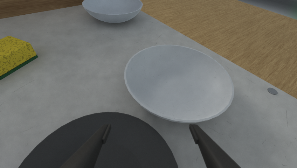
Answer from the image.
Prompt: What's the camera depth reading for point x=238, y=46?
a) 226.1cm b) 368.5cm c) 600.5cm
Response: a) 226.1cm

Prompt: Checking: how far is the bowl seen at x=179, y=83 from my camera right now?
a) 29.7cm b) 53.1cm c) 170.1cm d) 95.1cm
Response: a) 29.7cm

Prompt: Please identify which of the coin seen at x=272, y=91 and point x=133, y=163 is nearest the camera.
a) the coin seen at x=272, y=91 b) point x=133, y=163
Response: b) point x=133, y=163

Prompt: Depth estimate for the sponge seen at x=14, y=55, please.
a) 28.5cm b) 18.6cm
Response: a) 28.5cm

Prompt: Need to know how much deeper point x=101, y=28 is than point x=201, y=88.
a) 10.1cm b) 15.4cm c) 6.6cm d) 23.5cm
Response: b) 15.4cm

Prompt: Give me the depth of point x=75, y=104.
a) 51.5cm b) 6.0cm c) 12.3cm d) 25.2cm
Response: d) 25.2cm

